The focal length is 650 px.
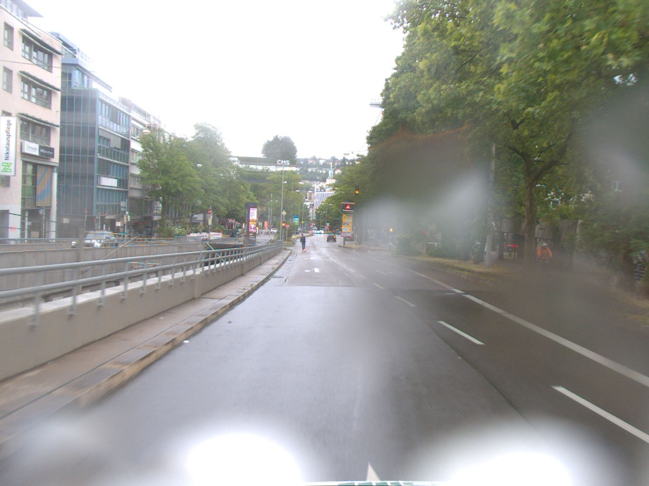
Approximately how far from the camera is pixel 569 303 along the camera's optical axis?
52.9 ft

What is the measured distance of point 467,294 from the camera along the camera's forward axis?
780 inches

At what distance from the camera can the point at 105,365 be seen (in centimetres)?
731

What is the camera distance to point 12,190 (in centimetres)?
5053

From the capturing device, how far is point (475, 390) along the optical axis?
6.80 metres

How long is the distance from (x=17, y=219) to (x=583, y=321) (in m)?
48.2

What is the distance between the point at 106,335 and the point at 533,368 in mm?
5574

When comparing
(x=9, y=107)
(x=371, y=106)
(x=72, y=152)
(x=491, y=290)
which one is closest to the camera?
(x=491, y=290)

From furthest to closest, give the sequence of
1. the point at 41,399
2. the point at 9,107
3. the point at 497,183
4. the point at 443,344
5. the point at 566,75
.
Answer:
the point at 9,107, the point at 497,183, the point at 566,75, the point at 443,344, the point at 41,399

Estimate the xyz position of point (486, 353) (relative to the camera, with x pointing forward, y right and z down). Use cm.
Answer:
(902, 226, 147)

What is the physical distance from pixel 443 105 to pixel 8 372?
14.7 metres

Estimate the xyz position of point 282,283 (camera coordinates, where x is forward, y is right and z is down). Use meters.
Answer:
(23.35, -1.50, 1.38)

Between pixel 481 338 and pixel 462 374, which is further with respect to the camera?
pixel 481 338

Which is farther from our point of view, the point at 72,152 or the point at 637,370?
the point at 72,152

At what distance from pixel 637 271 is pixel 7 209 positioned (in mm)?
45916

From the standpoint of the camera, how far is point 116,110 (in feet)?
260

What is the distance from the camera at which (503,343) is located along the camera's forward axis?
1018 centimetres

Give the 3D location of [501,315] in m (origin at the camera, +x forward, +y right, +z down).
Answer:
(13.90, 3.81, 1.49)

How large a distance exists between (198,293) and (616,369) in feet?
31.3

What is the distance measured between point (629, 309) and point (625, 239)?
1444mm

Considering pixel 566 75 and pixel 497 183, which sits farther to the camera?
pixel 497 183

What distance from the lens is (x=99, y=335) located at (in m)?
8.71

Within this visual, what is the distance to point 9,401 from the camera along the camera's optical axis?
5.60 metres
